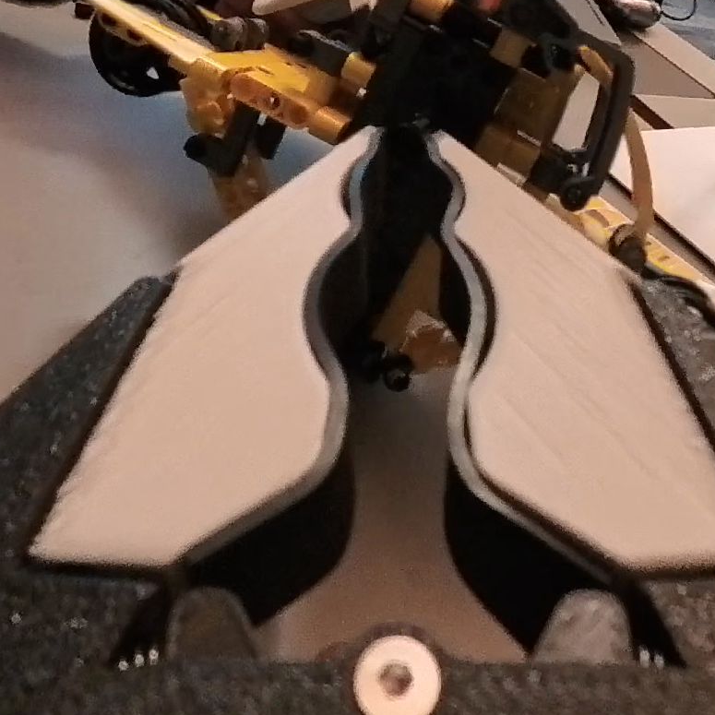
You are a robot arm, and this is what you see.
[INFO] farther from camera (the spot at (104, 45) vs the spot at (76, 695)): The spot at (104, 45)
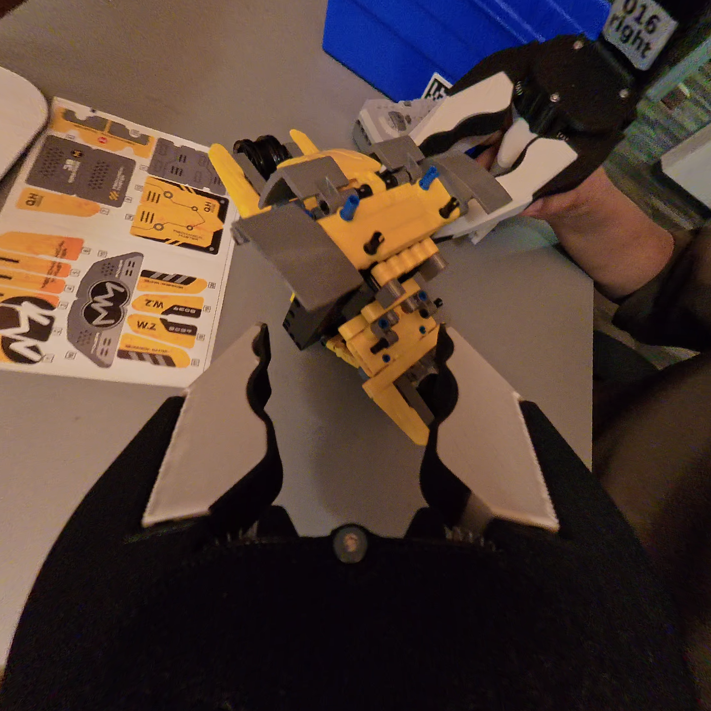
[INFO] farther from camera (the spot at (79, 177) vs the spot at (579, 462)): The spot at (79, 177)
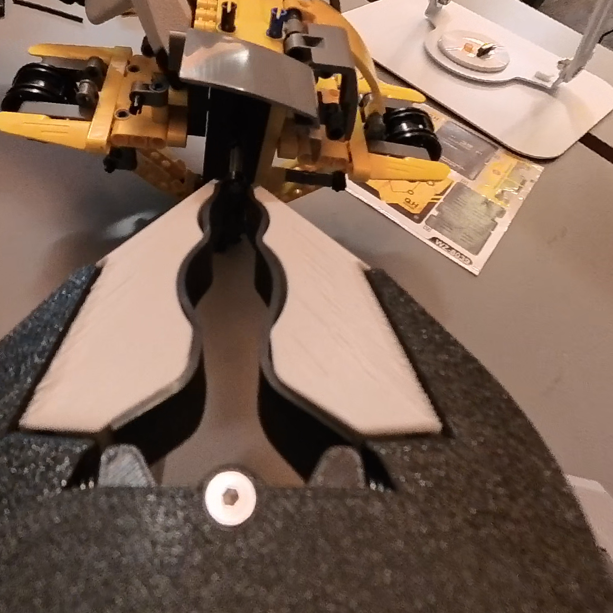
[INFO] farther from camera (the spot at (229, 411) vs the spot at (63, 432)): The spot at (229, 411)
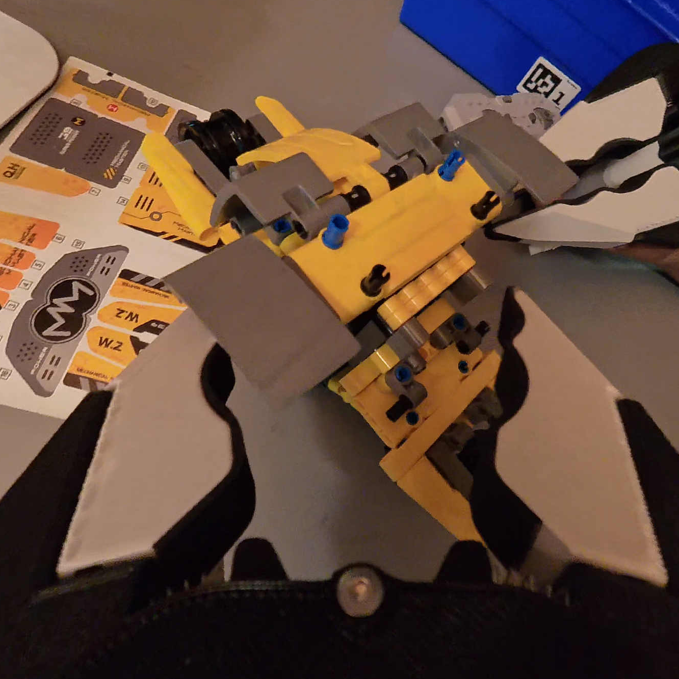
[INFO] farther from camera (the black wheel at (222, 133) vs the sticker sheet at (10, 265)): The sticker sheet
